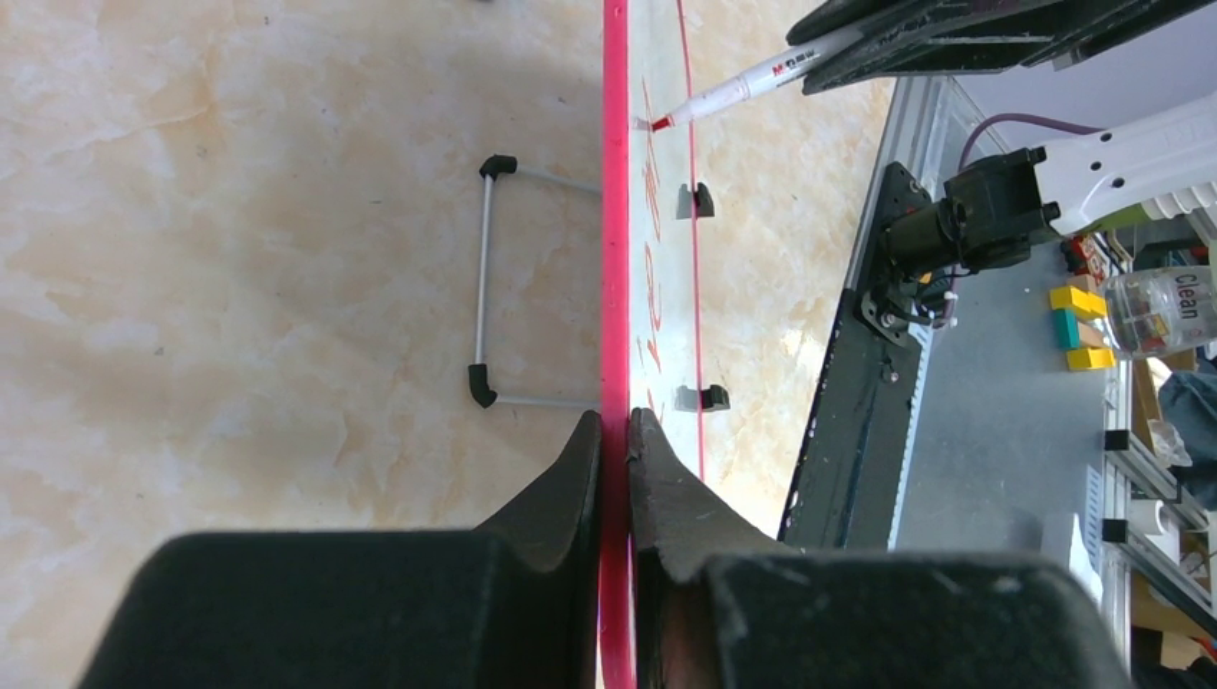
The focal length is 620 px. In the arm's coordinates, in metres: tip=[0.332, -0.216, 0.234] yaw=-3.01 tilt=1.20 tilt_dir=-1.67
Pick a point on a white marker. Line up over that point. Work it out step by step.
White marker: at (784, 68)
Spot straight below the gripper: (411, 473)
Offset right in the image ≈ 0.064 m
Offset up in the image ≈ 0.126 m
Image right, in the arm's axes = (cos(yaw), sin(yaw)) = (cos(-3.01), sin(-3.01)) = (-0.991, -0.131)
Image up, in the arm's axes = (-sin(yaw), cos(yaw)) = (0.131, -0.991)
Move = offset right * image right + offset up * image up = 0.064 * (-0.991, -0.131) + 0.126 * (0.131, -0.991) = (-0.047, -0.133) m
Target = tip + move = (0.332, -0.216) + (-0.047, -0.133) = (0.285, -0.349) m
Distance to move = sqrt((-0.047)^2 + (-0.133)^2) = 0.141 m
Lined up before the move (within 0.02 m)? 0.141 >= 0.02, so no
